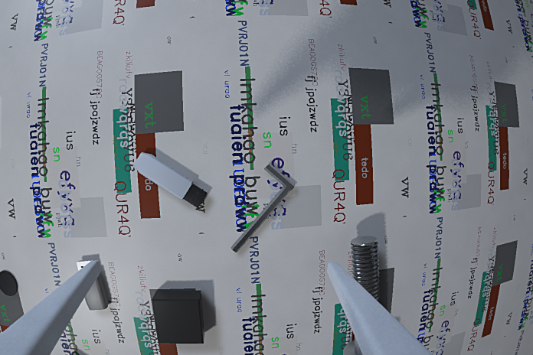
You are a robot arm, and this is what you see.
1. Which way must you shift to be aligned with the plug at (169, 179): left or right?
left
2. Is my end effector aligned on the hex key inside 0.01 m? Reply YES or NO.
NO
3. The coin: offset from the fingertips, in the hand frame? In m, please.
0.187 m left; 0.083 m down; 0.089 m forward
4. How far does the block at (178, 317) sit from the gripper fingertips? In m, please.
0.123 m
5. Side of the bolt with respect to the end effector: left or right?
right
